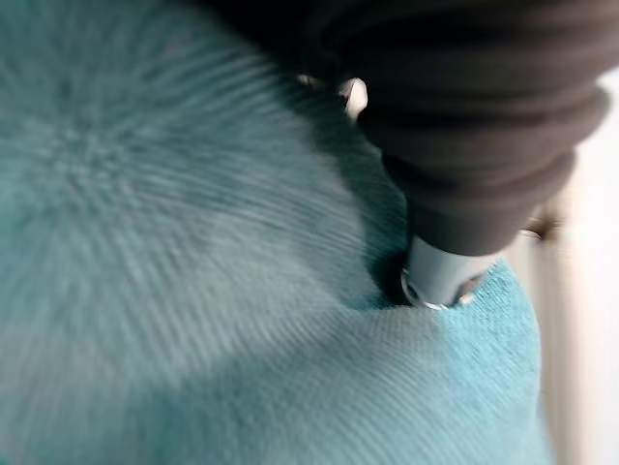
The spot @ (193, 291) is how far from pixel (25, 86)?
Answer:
~57 mm
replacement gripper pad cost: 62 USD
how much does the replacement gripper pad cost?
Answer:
The replacement gripper pad costs 62 USD.
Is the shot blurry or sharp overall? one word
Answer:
Blurry
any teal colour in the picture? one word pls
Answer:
Yes
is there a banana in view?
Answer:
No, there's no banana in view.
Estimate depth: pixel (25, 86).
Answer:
~62 mm
